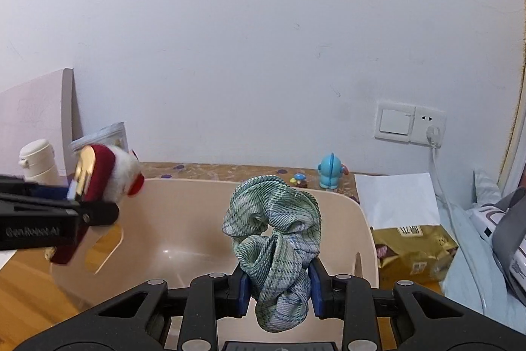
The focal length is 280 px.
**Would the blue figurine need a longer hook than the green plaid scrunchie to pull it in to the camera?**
yes

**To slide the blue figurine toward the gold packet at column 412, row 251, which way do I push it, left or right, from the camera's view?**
right

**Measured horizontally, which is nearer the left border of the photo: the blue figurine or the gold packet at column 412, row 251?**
the blue figurine

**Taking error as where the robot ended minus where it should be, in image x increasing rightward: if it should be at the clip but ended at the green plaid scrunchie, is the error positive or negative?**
positive

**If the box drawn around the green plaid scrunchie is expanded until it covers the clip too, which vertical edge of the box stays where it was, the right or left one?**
right

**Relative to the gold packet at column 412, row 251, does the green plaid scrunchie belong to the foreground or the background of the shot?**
the foreground

